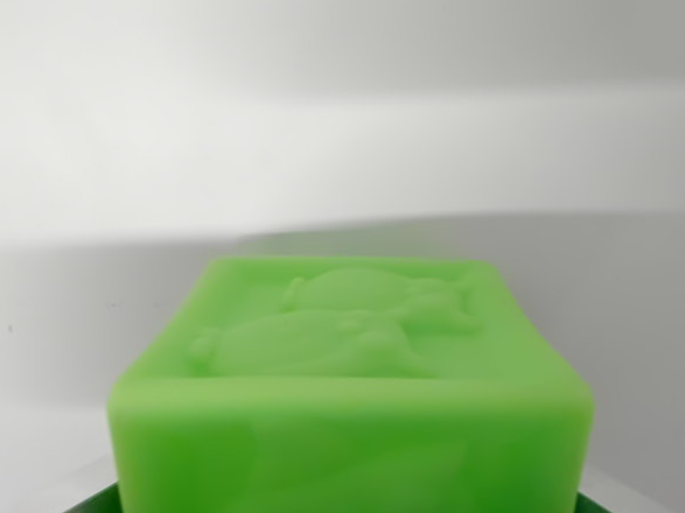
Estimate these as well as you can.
How far away from the viewer does the spot at pixel [467, 32] sit? Measure in meters. Use a full sentence.
Judging by eye, the spot at pixel [467, 32] is 0.110 m from the camera.
How far does the spot at pixel [356, 136] lie from the point of view of this shot? Measure in meters. Use a full sentence.
In this image, the depth of the spot at pixel [356, 136] is roughly 0.115 m.
Where along the depth axis is the spot at pixel [679, 212], counting from the camera? Measure in meters. Use a full sentence.
In this image, the depth of the spot at pixel [679, 212] is roughly 0.117 m.
What depth would a depth sensor at the camera report for the spot at pixel [404, 183]? Measure in meters. Use a full sentence.
The camera is separated from the spot at pixel [404, 183] by 0.117 m.
So how far is the spot at pixel [467, 32] from the spot at pixel [581, 76]? Measure in meters. Use a full sentence.
A string stretched from the spot at pixel [467, 32] to the spot at pixel [581, 76] would measure 0.024 m.
Depth to the spot at pixel [581, 76], please. Measure in meters. Use a full sentence.
The spot at pixel [581, 76] is at a depth of 0.113 m.
What's the depth to the spot at pixel [263, 135]? Measure in meters. Use a full sentence.
The camera sees the spot at pixel [263, 135] at a depth of 0.116 m.
Estimate how far the spot at pixel [679, 212] lies from the spot at pixel [404, 183] in the physical scene. Measure in meters. Use a full sentence.
Measured point to point, the spot at pixel [404, 183] and the spot at pixel [679, 212] are 0.055 m apart.
